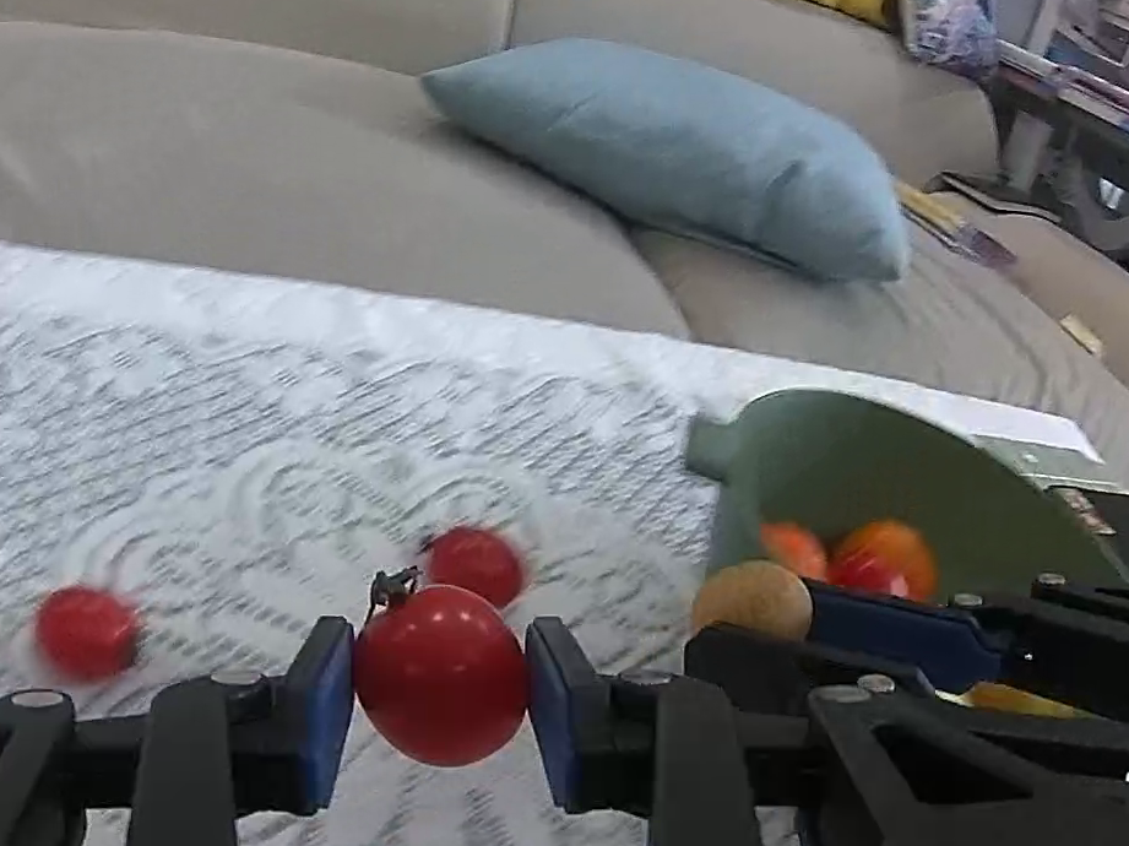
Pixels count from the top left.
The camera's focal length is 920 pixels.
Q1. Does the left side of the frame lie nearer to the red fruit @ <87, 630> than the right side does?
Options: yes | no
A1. yes

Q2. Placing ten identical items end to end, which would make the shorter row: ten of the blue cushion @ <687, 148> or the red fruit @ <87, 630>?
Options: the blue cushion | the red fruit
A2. the red fruit

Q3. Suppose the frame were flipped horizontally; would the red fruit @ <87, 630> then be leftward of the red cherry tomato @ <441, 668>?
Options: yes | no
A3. no

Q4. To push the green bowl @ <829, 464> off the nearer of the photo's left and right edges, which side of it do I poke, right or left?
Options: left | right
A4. left

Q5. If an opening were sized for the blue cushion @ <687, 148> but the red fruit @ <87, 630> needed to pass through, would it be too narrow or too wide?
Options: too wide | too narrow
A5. too wide

